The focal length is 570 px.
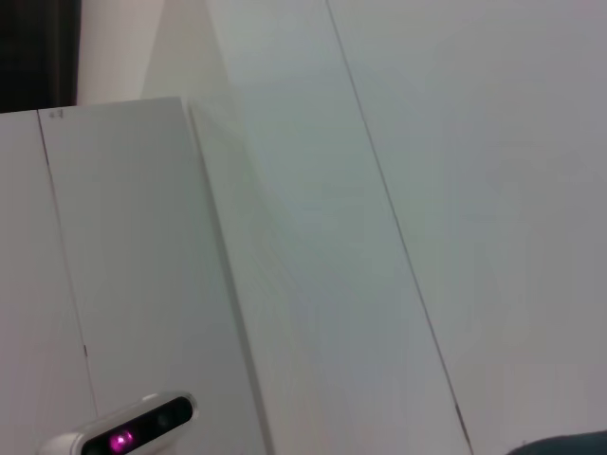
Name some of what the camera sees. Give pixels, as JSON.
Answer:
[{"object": "magenta light", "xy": [123, 438]}]

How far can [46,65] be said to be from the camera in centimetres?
257.1

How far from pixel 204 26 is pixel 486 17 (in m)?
0.751

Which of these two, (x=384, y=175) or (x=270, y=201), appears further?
(x=270, y=201)

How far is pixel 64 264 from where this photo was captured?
3.940ft

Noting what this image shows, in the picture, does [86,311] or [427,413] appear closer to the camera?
[427,413]

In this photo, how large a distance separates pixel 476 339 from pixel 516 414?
0.083 metres

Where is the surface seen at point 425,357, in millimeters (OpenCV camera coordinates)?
(141, 158, 707)

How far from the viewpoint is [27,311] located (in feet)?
3.796

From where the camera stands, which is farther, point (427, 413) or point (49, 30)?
point (49, 30)

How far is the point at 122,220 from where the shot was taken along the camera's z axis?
1258 mm

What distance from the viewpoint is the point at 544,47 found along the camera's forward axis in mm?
492

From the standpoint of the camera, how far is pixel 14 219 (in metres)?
1.194

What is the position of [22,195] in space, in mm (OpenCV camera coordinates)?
(-600, -70, 1210)

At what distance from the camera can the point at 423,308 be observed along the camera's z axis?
2.284ft

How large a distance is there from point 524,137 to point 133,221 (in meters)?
0.942

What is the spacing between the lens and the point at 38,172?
123.3 centimetres

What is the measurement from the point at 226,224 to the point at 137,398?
40.3 centimetres
